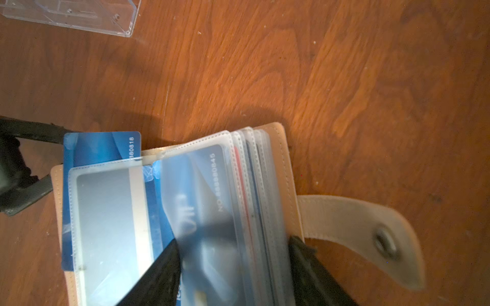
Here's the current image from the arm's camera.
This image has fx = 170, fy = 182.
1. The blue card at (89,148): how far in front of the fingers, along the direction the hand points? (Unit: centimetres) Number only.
2.4
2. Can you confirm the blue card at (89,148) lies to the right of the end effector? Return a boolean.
false
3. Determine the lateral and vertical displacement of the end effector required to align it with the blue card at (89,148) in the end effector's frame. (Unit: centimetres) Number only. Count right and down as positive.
-8.4, -4.5
